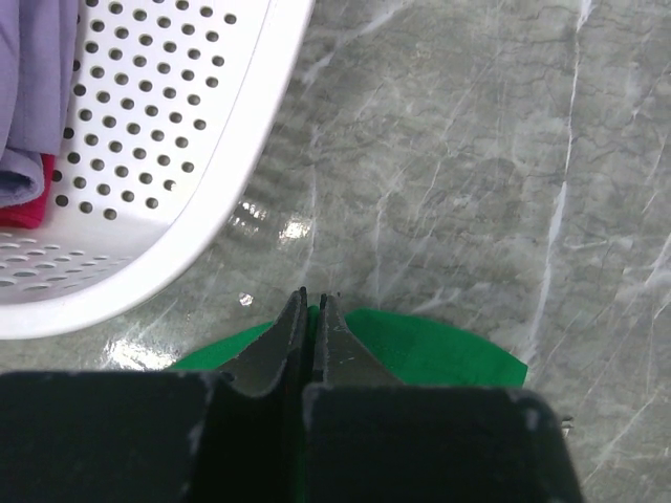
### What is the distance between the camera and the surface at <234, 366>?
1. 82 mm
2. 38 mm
1.

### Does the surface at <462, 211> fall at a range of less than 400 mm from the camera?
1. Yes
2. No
1.

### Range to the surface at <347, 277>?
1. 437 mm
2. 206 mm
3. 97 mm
2.

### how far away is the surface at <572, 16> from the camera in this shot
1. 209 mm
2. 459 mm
1.

